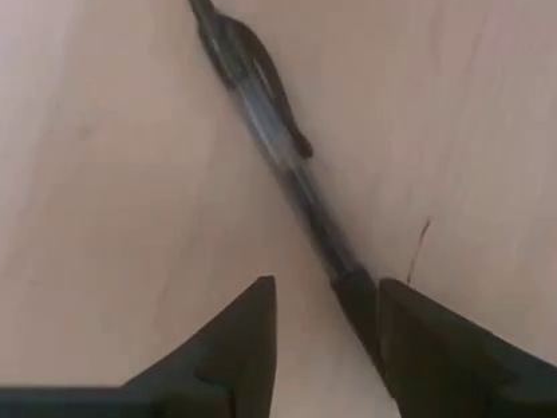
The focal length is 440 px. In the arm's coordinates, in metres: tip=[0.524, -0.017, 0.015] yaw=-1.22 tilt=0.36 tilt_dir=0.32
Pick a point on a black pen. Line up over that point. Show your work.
Black pen: at (276, 118)
Spot straight below the gripper: (314, 296)
Error right in the image ≈ -0.011 m
Error up in the image ≈ 0.050 m
Image right, in the arm's axes = (cos(yaw), sin(yaw)) = (cos(-1.22), sin(-1.22)) = (0.344, -0.939)
Image up, in the arm's axes = (-sin(yaw), cos(yaw)) = (0.939, 0.344)
Move = error right × image right + error up × image up = -0.011 × (0.344, -0.939) + 0.050 × (0.939, 0.344) = (0.043, 0.028) m
New position = tip + move = (0.524, -0.017) + (0.043, 0.028) = (0.567, 0.011) m
Length of the move = √(0.043² + 0.028²) = 0.051 m
Lined up before moving (within 0.02 m)? 0.051 ≥ 0.02, so no
